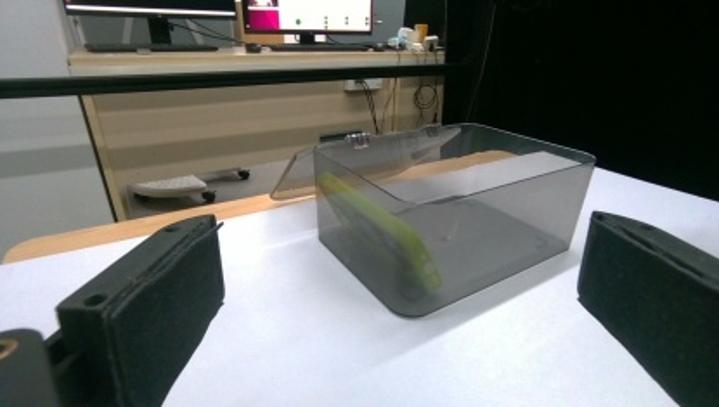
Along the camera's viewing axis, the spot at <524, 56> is 151 centimetres out.
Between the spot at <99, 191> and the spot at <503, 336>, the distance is 139 centimetres.
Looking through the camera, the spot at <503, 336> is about 27 centimetres away.
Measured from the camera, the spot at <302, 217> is 44 centimetres away.
